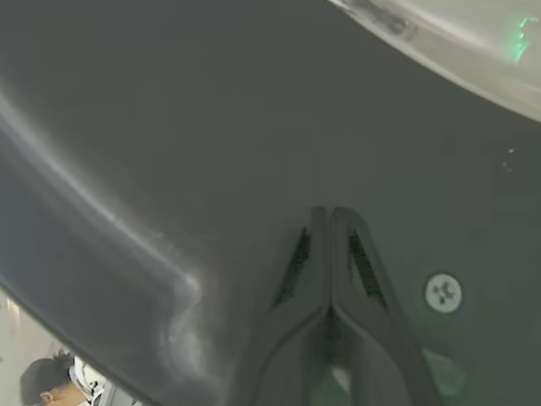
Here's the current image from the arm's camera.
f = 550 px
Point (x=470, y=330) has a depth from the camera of 9 cm.
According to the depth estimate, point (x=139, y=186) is 9 cm from the camera.
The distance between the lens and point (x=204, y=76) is 9 cm.
